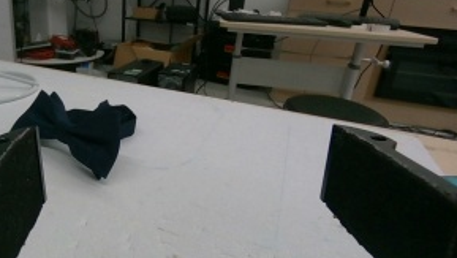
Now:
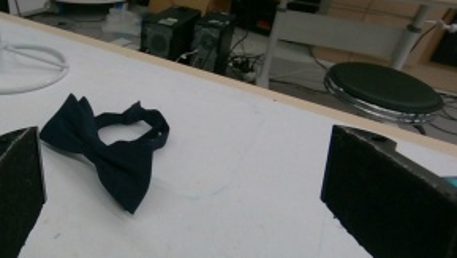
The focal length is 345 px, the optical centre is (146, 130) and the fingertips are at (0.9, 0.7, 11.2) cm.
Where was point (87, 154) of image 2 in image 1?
[60, 137]
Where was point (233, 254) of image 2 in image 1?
[202, 204]
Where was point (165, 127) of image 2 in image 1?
[132, 116]
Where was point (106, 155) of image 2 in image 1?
[78, 132]
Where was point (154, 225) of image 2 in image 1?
[126, 188]
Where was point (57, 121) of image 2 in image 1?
[30, 115]
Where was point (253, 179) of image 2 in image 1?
[217, 154]
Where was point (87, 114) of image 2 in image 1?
[58, 104]
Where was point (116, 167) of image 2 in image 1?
[88, 141]
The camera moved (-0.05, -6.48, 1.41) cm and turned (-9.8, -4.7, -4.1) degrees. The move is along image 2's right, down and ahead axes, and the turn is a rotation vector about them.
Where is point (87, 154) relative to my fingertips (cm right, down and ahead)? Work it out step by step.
In image 1: (60, 137)
Lens distortion: small
Without the rotation = (60, 137) rotated by (9.8, 4.7, 4.1) degrees = (91, 73)
Disparity in y = 73 - 154 = -81 px
Pixels from centre = 73 - 130 = -57 px
Depth = (focal length · move down - pixels from centre · move ahead) / disparity = (345 · (-6.48) - (-57) · 1.41) / (-81) = (-2235.6 - (-80.37)) / (-81) = -2155.23 / (-81) = 26.6 cm
Right of the camera = (x - centre x) · depth / focal length = (87 - 146) · 26.6 / 345 = -4.5 cm
Down from the camera = (y - centre y) · depth / focal length = (154 - 130) · 26.6 / 345 = 1.9 cm
Offset = (right, down, depth) - fingertips = (-4.5, 1.9, 26.6) - (0.9, 0.7, 11.2) = (-5.4, 1.2, 15.4) cm
If I closed now, would that point be between the fingertips? no
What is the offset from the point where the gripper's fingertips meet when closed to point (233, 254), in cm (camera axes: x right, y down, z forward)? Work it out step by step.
In image 1: (202, 204)
Lens distortion: small
Without the rotation = (202, 204) rotated by (9.8, 4.7, 4.1) degrees = (227, 149)
Disparity in y = 149 - 254 = -105 px
Pixels from centre = 149 - 130 = 19 px
Depth = (focal length · move down - pixels from centre · move ahead) / disparity = (345 · (-6.48) - 19 · 1.41) / (-105) = (-2235.6 - 26.79) / (-105) = -2262.39 / (-105) = 21.5 cm
Right of the camera = (x - centre x) · depth / focal length = (233 - 146) · 21.5 / 345 = 5.4 cm
Down from the camera = (y - centre y) · depth / focal length = (254 - 130) · 21.5 / 345 = 7.7 cm
Offset = (right, down, depth) - fingertips = (5.4, 7.7, 21.5) - (0.9, 0.7, 11.2) = (4.5, 7.0, 10.3) cm
If I closed now, would that point be between the fingertips? no
